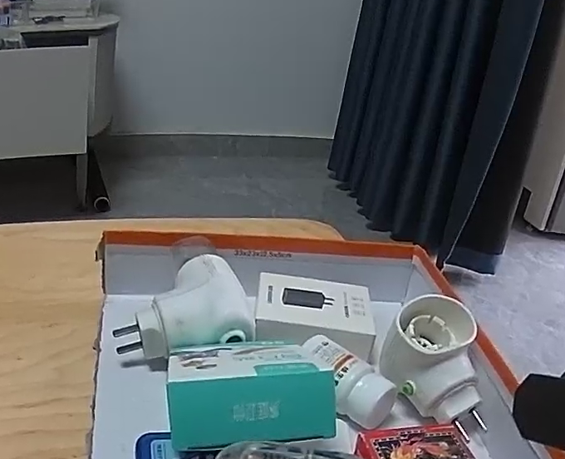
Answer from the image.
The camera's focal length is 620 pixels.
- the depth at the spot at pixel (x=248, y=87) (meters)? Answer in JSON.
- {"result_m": 1.82}
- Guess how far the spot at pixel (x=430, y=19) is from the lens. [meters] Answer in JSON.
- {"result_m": 1.34}
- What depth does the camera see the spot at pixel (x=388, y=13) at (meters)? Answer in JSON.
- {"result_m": 1.55}
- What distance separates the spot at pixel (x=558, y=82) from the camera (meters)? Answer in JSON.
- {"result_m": 1.64}
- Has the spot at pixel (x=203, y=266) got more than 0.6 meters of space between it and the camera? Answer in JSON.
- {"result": false}
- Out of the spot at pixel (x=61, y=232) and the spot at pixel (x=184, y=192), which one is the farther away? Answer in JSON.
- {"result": "spot at pixel (x=184, y=192)"}
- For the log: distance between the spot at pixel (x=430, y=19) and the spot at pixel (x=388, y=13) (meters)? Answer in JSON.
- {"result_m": 0.23}
